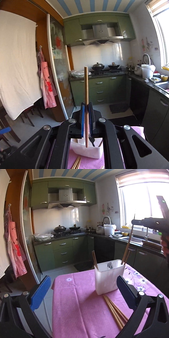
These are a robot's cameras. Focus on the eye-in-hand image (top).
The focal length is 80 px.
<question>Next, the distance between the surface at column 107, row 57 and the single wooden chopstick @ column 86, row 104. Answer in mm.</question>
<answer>About 2173 mm.</answer>
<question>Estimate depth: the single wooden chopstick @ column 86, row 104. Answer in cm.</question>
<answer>About 12.7 cm.</answer>
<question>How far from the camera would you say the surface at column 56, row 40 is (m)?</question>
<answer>About 1.325 m.</answer>
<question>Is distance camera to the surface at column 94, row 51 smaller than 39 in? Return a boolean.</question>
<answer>False</answer>
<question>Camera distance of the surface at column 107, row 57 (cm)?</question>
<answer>About 205.8 cm.</answer>
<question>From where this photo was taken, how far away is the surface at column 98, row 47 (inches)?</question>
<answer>About 79.4 in.</answer>
